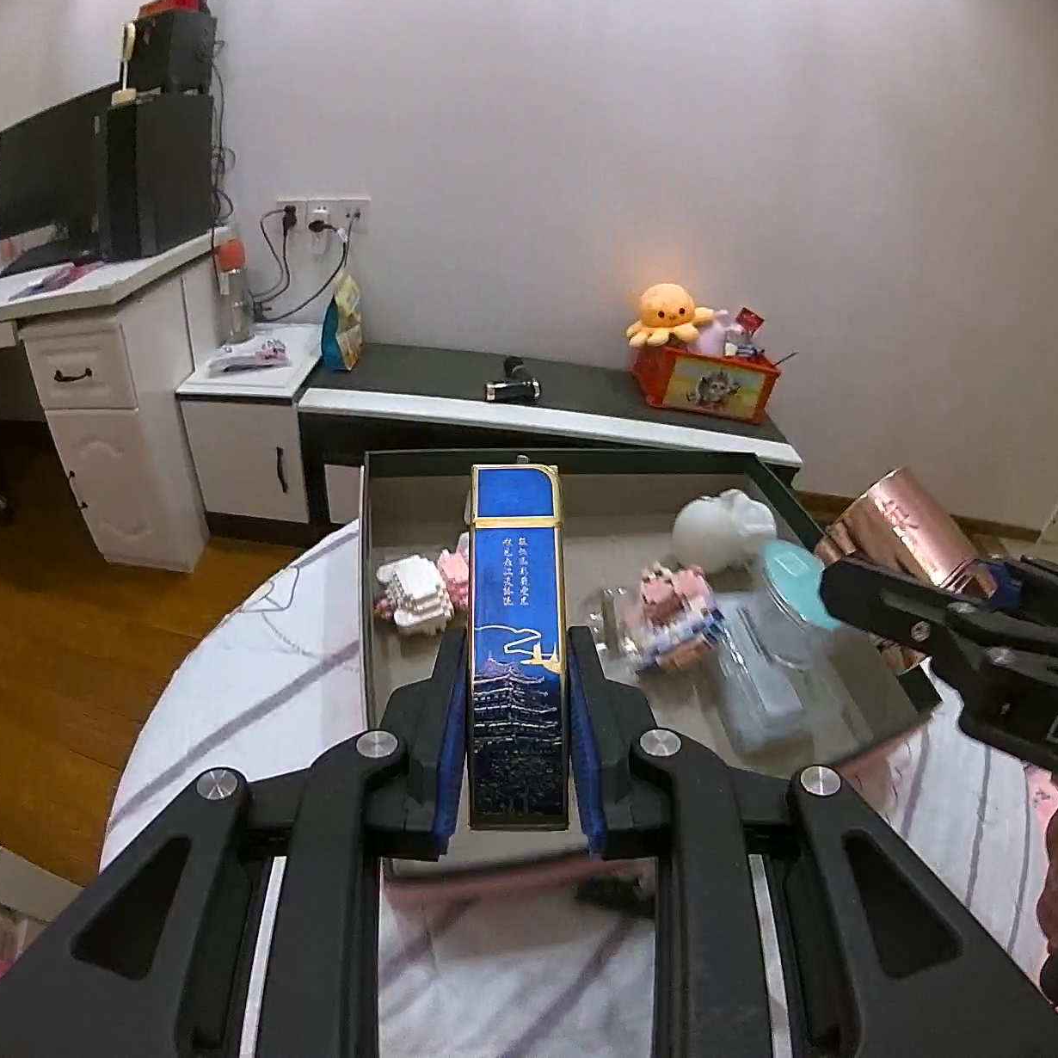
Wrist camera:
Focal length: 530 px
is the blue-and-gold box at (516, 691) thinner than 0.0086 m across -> No
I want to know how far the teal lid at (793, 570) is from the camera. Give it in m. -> 0.246 m, roughly.
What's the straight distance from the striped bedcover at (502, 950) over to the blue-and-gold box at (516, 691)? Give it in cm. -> Best guess: 14.8 cm.
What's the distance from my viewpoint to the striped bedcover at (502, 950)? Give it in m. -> Maybe 0.154 m.
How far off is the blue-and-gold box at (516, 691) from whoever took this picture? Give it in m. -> 0.102 m.
